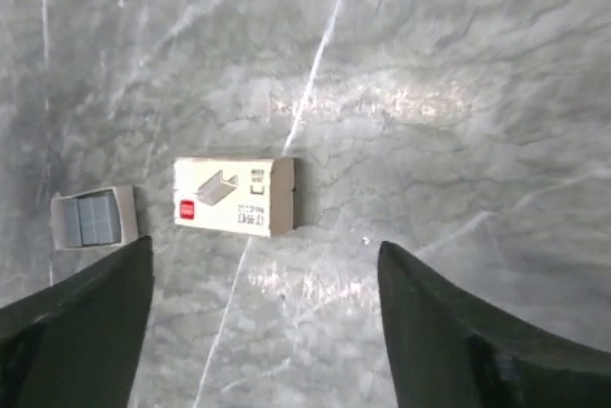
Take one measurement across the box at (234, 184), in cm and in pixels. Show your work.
Physical size ≈ 3.1 cm
Opposite edges: (234, 158), (234, 232)
Size in pixels = 232 - 158 = 74 px
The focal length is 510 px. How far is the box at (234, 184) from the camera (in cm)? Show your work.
Depth = focal length * physical size / size in pixels = 510 * 3.1 / 74 = 21.4 cm
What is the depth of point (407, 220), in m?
0.191
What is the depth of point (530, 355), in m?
0.070
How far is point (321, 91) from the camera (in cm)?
20.7
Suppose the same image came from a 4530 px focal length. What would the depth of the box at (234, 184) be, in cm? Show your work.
Depth = focal length * physical size / size in pixels = 4530 * 3.1 / 74 = 189.8 cm
